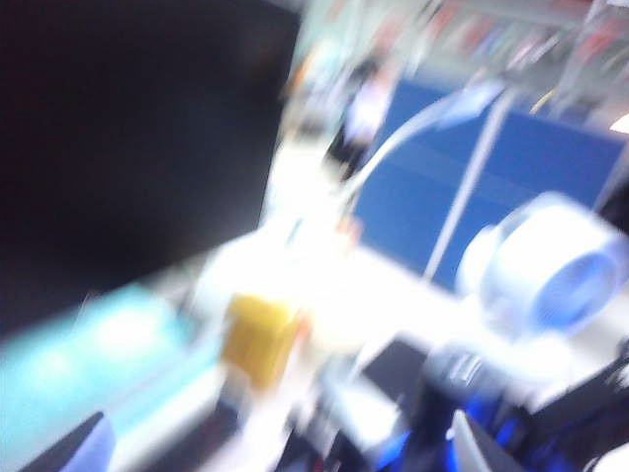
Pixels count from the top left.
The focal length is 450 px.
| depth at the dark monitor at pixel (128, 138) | 0.35 m |
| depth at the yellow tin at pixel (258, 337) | 0.55 m |
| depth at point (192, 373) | 0.48 m |
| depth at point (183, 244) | 0.47 m |
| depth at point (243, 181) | 0.52 m |
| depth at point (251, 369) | 0.58 m |
